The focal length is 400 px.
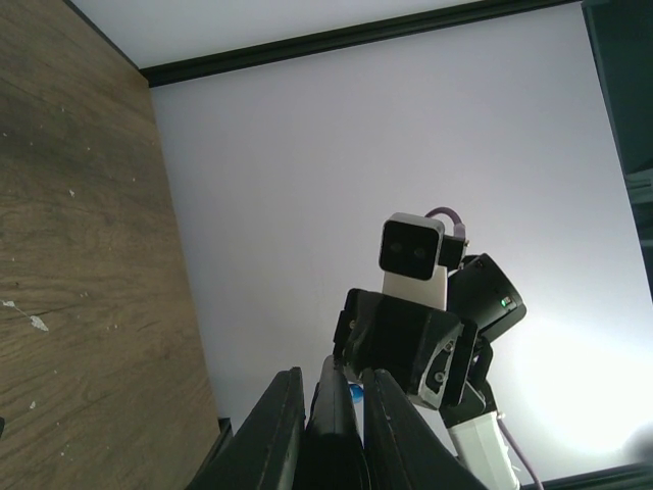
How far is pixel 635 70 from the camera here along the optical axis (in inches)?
51.30

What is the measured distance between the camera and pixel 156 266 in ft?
2.11

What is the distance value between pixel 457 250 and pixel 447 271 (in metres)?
0.02

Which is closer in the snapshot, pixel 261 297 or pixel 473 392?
pixel 473 392

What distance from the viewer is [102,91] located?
58.6 centimetres

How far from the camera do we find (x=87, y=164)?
50.5 cm

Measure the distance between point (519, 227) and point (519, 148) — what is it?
6.55 inches

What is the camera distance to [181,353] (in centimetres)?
66.8

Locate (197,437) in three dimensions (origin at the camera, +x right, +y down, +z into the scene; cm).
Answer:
(-22.1, 31.3, 65.7)

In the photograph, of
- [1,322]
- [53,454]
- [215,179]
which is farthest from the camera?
[215,179]

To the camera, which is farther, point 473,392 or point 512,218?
point 512,218

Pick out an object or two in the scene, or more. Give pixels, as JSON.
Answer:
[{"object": "remote", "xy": [337, 434]}]

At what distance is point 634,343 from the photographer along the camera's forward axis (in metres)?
0.84

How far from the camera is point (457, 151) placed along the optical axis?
0.84 metres

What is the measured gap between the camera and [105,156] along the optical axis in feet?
1.82

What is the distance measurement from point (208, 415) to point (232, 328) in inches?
6.77

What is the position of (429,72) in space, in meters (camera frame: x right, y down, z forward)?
(0.208, -0.370, 0.839)

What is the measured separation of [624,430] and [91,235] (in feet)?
3.47
